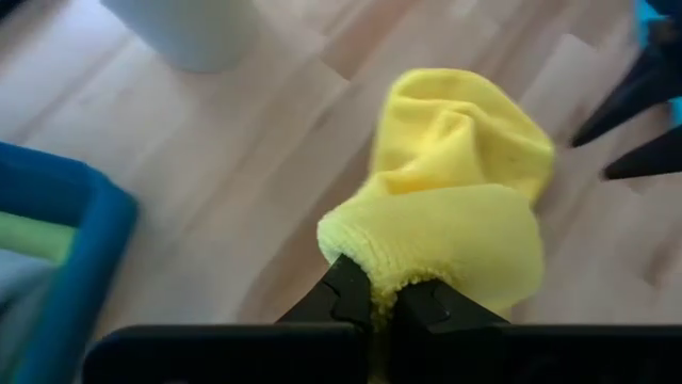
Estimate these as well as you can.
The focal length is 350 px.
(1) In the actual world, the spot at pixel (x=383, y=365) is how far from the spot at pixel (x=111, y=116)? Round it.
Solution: 31 centimeters.
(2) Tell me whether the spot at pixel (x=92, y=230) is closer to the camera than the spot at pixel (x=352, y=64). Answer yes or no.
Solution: Yes.
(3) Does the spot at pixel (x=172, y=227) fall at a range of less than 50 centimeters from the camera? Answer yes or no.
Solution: Yes.
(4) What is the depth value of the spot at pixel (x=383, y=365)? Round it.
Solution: 8 centimeters.
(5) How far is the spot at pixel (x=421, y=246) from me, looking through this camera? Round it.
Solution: 9 centimeters.
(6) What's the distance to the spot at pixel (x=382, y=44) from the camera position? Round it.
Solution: 32 centimeters.
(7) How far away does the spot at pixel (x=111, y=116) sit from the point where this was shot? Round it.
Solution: 29 centimeters.
